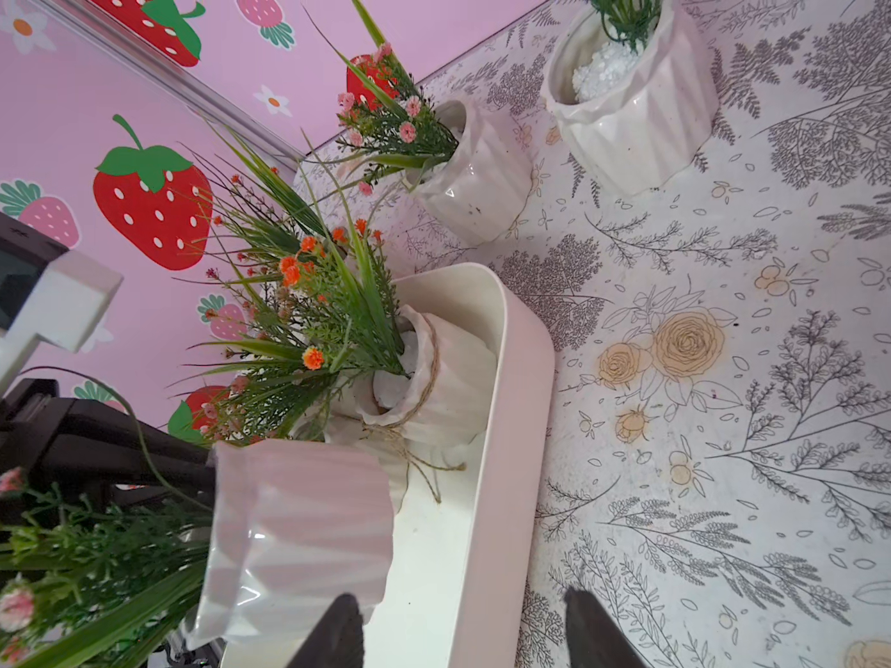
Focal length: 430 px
Operator: If only the left half of the picture were kept, would the potted gypsophila at (628, 91) be cropped out?
(A) yes
(B) no
Robot: (A) yes
Operator: Would the potted gypsophila at (628, 91) have to move leftward in the picture to reach its centre?
(A) yes
(B) no
Robot: (A) yes
